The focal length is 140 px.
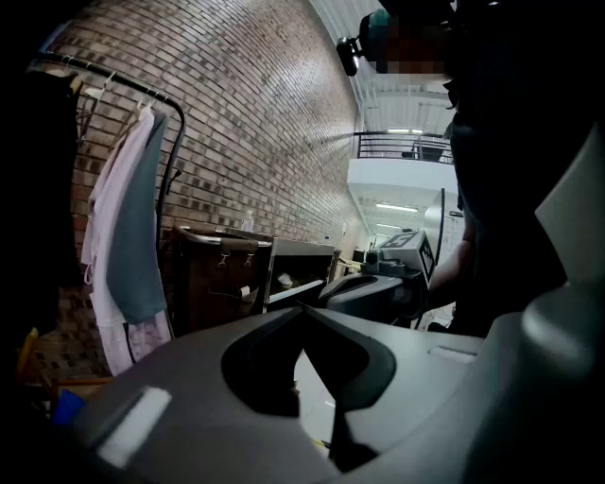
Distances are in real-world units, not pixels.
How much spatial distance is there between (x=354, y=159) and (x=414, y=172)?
1.306 meters

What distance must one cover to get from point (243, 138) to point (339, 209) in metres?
2.385

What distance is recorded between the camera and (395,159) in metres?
2.435

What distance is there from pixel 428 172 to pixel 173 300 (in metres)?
3.771

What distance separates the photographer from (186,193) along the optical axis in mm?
616

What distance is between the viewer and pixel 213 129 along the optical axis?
630 millimetres

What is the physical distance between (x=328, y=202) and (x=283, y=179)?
119.3 cm

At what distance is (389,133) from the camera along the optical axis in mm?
2664

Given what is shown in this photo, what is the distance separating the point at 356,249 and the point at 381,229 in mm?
1302

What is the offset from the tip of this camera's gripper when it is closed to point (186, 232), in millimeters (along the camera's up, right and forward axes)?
(83, -392, 290)

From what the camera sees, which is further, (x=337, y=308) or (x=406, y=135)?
(x=406, y=135)

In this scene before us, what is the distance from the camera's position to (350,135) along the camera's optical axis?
2758mm

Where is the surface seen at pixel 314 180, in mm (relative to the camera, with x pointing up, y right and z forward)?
(785, 158, 1752)

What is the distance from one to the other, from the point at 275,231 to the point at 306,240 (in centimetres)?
65.2

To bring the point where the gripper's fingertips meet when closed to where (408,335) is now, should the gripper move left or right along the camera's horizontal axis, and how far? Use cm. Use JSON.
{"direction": "right", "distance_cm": 3.7}

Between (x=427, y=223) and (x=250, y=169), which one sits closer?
(x=250, y=169)

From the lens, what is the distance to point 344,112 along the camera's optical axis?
7.486 feet

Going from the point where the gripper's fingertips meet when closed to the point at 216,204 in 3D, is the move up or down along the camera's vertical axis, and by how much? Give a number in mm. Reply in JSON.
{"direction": "up", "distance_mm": 274}

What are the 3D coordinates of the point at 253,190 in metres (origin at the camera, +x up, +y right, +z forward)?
(0.377, -0.359, 1.002)

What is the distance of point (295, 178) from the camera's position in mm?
1407

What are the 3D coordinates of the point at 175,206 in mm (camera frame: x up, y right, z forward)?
(176, -647, 579)

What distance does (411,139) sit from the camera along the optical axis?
241.9 centimetres

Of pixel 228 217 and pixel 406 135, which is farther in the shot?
pixel 406 135

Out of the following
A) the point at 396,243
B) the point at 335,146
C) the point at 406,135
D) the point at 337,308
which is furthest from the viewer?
the point at 406,135

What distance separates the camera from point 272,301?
27.16 inches

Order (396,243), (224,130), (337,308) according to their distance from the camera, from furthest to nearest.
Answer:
(224,130) → (396,243) → (337,308)

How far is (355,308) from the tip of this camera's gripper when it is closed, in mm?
56
